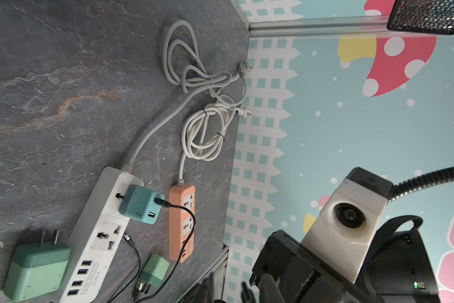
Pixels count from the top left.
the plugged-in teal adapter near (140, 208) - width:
5.2 cm
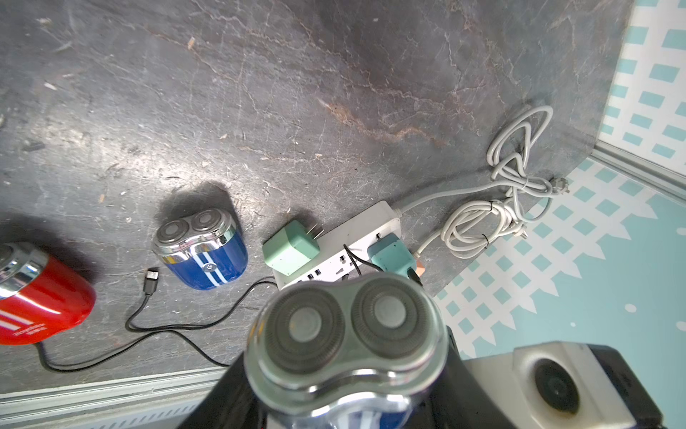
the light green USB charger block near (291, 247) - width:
4.7 cm
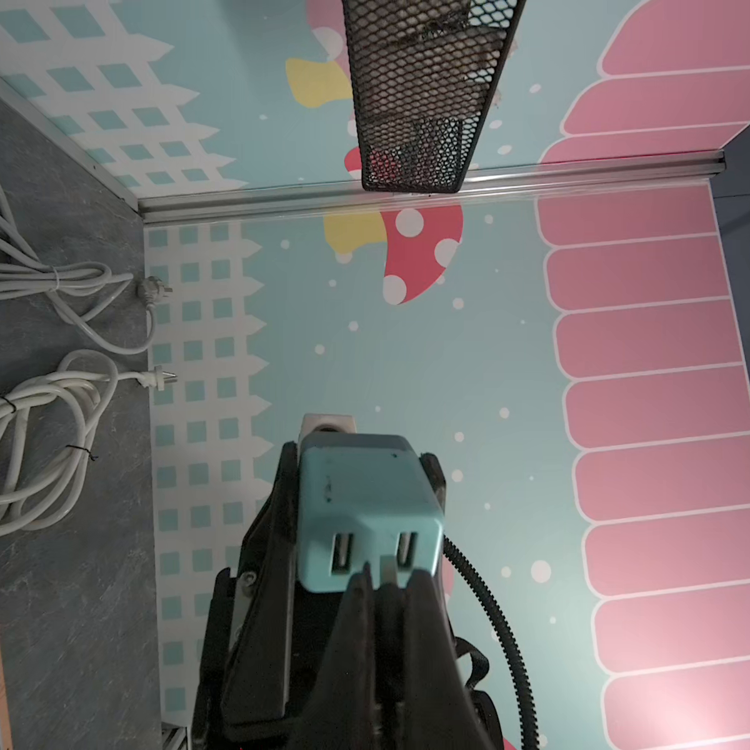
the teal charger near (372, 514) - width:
4.1 cm
